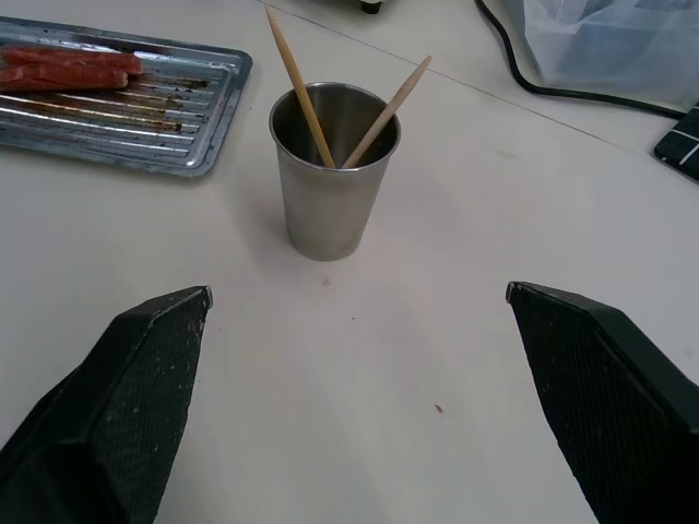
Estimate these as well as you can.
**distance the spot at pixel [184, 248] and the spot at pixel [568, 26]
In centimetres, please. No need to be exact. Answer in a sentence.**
Measured in 3D, the distance from the spot at pixel [184, 248] to the spot at pixel [568, 26] is 35 centimetres.

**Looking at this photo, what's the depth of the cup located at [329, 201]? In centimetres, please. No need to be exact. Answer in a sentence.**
The distance between the lens and the cup located at [329, 201] is 22 centimetres.

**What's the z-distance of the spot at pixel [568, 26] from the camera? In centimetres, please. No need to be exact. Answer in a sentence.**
The estimated depth of the spot at pixel [568, 26] from the camera is 35 centimetres.

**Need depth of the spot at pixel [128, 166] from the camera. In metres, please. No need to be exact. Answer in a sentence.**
The camera is separated from the spot at pixel [128, 166] by 0.29 metres.

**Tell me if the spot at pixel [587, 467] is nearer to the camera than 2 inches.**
no

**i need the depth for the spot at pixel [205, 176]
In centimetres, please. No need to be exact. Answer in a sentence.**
The camera is separated from the spot at pixel [205, 176] by 30 centimetres.

